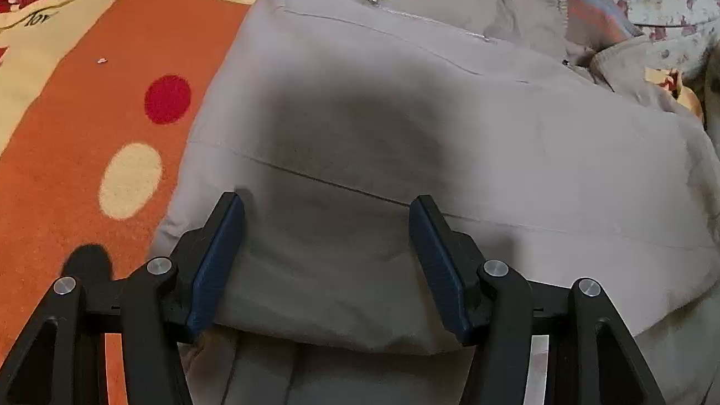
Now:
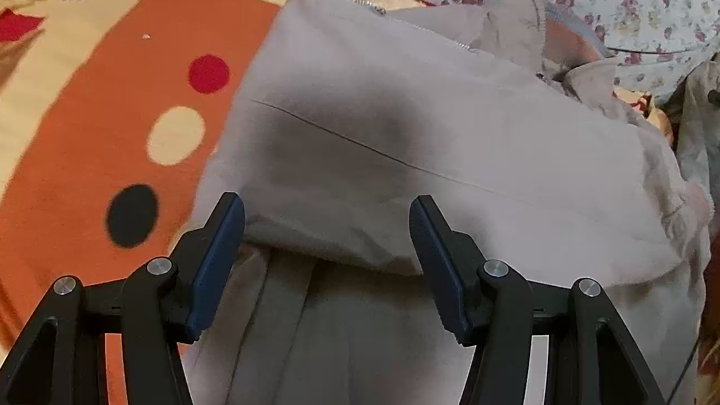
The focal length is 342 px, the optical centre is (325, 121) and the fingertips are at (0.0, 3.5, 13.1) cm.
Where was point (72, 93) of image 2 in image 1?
[23, 136]
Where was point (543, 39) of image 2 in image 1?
[565, 19]
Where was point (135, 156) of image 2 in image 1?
[88, 209]
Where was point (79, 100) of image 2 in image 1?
[31, 144]
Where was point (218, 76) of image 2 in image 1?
[179, 101]
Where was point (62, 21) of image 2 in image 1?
[19, 52]
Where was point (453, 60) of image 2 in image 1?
[464, 53]
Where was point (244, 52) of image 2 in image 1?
[209, 67]
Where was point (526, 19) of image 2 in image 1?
out of view
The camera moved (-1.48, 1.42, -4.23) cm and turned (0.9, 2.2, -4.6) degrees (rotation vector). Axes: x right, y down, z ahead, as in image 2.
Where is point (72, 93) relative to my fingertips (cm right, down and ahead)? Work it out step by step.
In image 1: (23, 136)
Lens distortion: too large to triangulate
Depth ≈ 17.3 cm
Right of the camera ≈ -16.1 cm
Down from the camera ≈ -1.8 cm
From the fingertips = (right, down, depth) - fingertips = (-16.1, -1.8, 17.3) - (0.0, 3.5, 13.1) = (-16.1, -5.3, 4.2) cm
If I closed now, would that point be between the fingertips? no
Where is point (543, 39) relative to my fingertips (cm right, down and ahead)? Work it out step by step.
In image 1: (565, 19)
Lens distortion: too large to triangulate
Depth ≈ 26.3 cm
Right of the camera ≈ 20.1 cm
Down from the camera ≈ -7.6 cm
From the fingertips = (right, down, depth) - fingertips = (20.1, -7.6, 26.3) - (0.0, 3.5, 13.1) = (20.1, -11.1, 13.2) cm
If I closed now, would that point be between the fingertips? no
